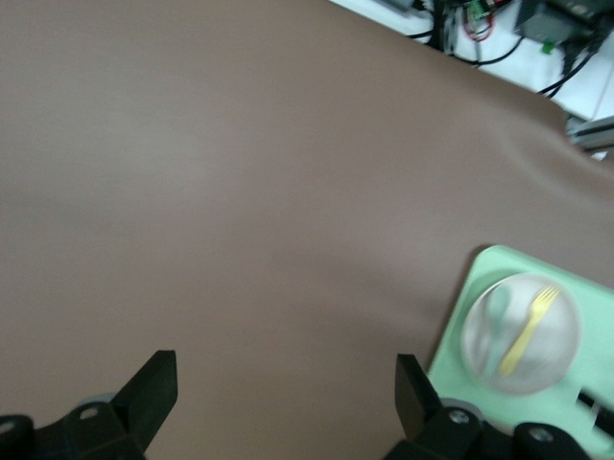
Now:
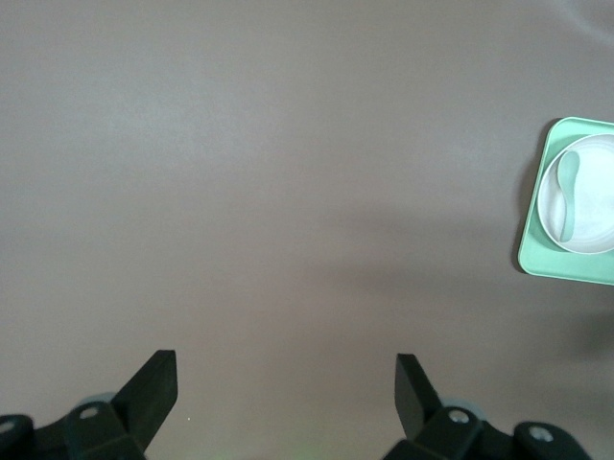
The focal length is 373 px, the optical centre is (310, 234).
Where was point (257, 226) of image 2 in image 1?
[148, 287]
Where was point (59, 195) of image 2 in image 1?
out of view
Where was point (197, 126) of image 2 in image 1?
[106, 162]
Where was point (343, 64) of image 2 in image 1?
[282, 138]
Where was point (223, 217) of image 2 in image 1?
[111, 268]
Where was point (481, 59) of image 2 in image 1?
[423, 167]
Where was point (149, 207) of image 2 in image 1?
[25, 238]
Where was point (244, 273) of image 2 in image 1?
[120, 337]
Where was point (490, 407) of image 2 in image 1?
out of view
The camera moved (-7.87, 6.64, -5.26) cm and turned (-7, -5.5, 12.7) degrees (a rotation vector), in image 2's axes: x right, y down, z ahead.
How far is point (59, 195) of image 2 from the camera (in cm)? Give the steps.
Match in image 1: out of view, so can't triangulate
Depth ≈ 59.0 cm
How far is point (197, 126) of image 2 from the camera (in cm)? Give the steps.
Match in image 1: (106, 162)
Lens distortion: small
Corrected for the turn = (106, 162) rotated by (7, 5.5, -12.7) degrees = (131, 161)
Disparity in x = 131 - 197 = -66 px
Pixels from centre = 131 - 310 = -179 px
Depth = (focal length × move right - pixels from centre × move ahead) / disparity = (373 × (-7.87) - (-179) × (-5.26)) / (-66) = (-2935.51 - 941.54) / (-66) = -3877.05 / (-66) = 58.7 cm
